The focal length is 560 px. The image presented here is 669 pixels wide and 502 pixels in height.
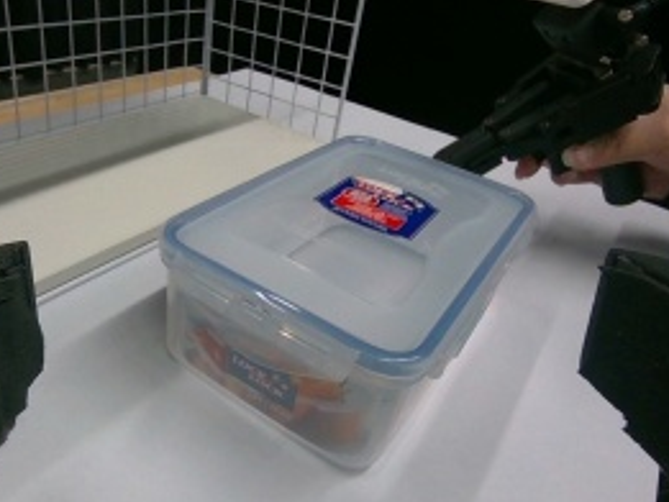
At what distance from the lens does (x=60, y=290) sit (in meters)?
0.277

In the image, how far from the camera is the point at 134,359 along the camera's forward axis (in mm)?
253

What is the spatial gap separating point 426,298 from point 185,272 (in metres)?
0.095

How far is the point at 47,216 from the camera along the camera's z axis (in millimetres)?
311

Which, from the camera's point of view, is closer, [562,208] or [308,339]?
[308,339]

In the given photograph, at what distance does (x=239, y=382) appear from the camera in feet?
0.769

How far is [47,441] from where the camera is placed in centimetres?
20.6

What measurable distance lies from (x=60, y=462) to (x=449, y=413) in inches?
6.71

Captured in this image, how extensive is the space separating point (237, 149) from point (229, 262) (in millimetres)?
248

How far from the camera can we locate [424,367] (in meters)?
0.195

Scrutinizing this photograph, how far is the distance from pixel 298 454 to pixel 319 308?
68mm

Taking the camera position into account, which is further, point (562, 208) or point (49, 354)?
point (562, 208)

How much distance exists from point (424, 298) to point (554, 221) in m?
0.291

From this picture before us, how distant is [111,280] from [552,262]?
0.299 metres

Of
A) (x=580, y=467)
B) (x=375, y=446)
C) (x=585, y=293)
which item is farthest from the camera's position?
(x=585, y=293)

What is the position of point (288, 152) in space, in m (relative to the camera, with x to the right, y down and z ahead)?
(-0.039, -0.082, 0.461)

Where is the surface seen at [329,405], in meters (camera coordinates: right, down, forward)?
(-0.003, 0.058, 0.210)

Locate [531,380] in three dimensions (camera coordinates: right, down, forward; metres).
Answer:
(0.099, 0.066, 0.300)

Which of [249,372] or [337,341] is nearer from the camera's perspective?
[337,341]

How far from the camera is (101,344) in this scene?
0.840ft

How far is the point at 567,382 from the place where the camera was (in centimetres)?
30.4

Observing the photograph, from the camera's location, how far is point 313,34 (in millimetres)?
752

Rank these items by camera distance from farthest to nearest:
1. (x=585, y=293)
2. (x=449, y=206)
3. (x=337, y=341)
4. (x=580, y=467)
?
(x=585, y=293) > (x=449, y=206) > (x=580, y=467) > (x=337, y=341)
